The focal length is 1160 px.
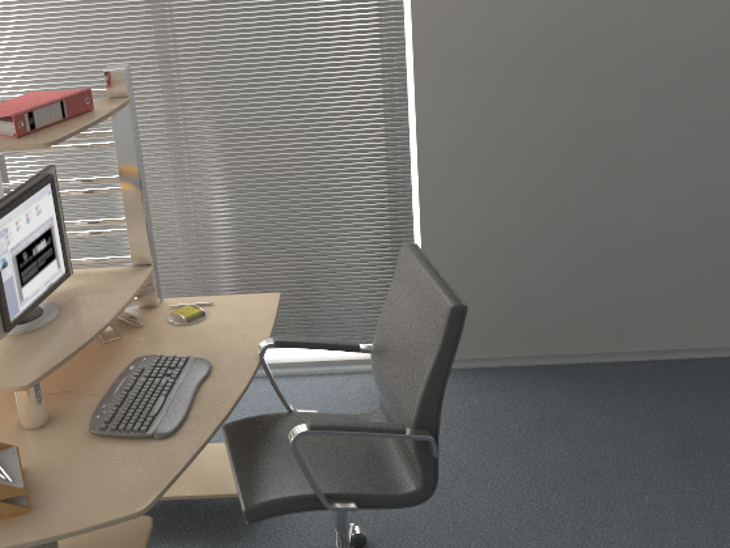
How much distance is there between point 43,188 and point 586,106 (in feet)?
7.08

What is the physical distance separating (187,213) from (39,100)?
4.55 ft

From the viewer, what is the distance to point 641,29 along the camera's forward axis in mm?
4452

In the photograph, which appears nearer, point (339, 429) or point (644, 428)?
point (339, 429)

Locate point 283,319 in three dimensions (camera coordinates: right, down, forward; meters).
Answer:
(-0.35, 0.20, 5.00)

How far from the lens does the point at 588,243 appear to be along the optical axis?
15.7 ft

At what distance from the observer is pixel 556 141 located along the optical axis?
4.62 metres

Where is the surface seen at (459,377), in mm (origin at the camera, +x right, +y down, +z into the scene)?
(393, 432, 4910)

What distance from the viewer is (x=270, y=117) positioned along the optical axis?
465cm

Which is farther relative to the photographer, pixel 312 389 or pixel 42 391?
pixel 312 389

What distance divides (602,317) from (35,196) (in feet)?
8.19

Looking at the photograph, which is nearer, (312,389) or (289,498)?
(289,498)

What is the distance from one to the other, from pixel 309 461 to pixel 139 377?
22.4 inches

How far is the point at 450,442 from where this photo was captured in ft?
14.6

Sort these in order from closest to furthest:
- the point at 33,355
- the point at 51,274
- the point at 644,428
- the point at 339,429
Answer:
the point at 339,429, the point at 33,355, the point at 51,274, the point at 644,428

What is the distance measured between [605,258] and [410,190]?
84 cm

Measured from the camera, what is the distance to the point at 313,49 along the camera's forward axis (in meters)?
4.54

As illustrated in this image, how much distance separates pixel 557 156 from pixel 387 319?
1.46 m

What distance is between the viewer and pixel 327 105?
4.63 m

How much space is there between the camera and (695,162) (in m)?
4.66

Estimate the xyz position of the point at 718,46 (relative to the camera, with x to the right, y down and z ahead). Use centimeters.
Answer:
(132, -85, 448)

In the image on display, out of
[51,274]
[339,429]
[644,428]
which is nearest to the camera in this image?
[339,429]

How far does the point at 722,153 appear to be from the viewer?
15.2 ft
